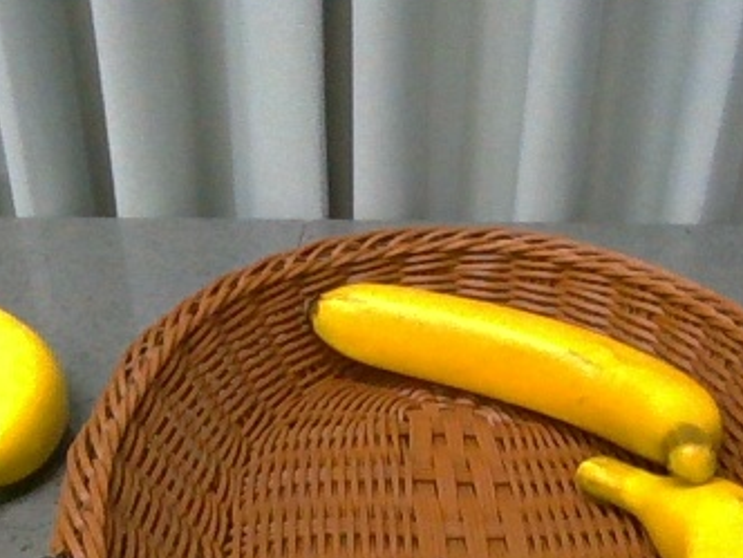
<question>How much jaw opening does the table banana @ (571,373) require? Tell me briefly.</question>
<answer>Around 39 millimeters across.</answer>
<question>Length of the table banana @ (571,373) (longest side)? Tell me briefly.</question>
<answer>Estimated 175 millimeters.</answer>
<question>Please report the distance between the lens and the table banana @ (571,373). Tell me briefly.</question>
<answer>Maybe 359 millimeters.</answer>
